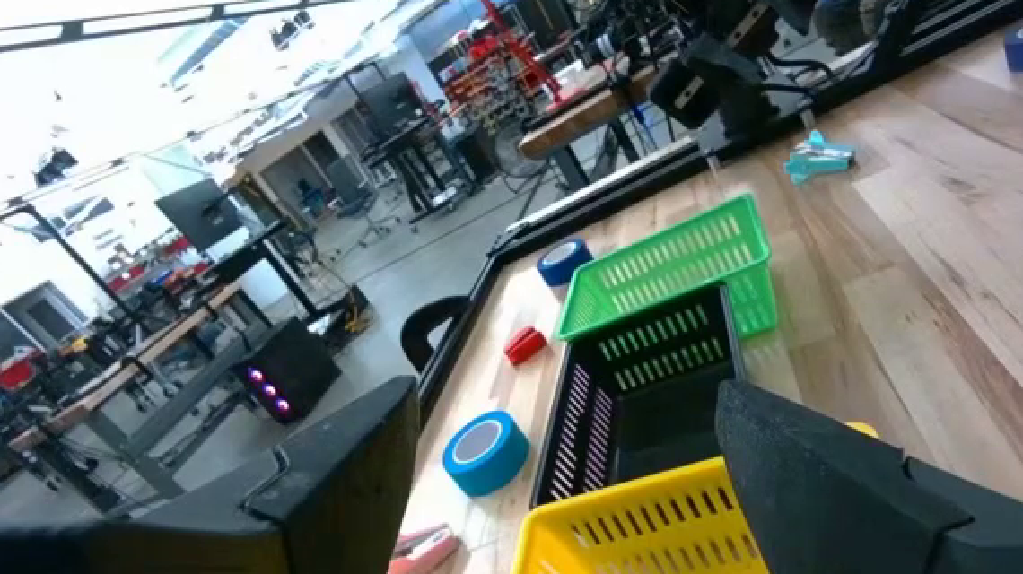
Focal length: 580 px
more remote of the yellow basket at <638, 555> and the black bin at <647, 370> = The black bin
the green basket at <709, 250> / the yellow basket at <638, 555> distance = 27 centimeters
the blue tape roll at <487, 451> grip opening = 6 centimeters
the black bin at <647, 370> to the blue tape roll at <487, 451> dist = 12 centimeters
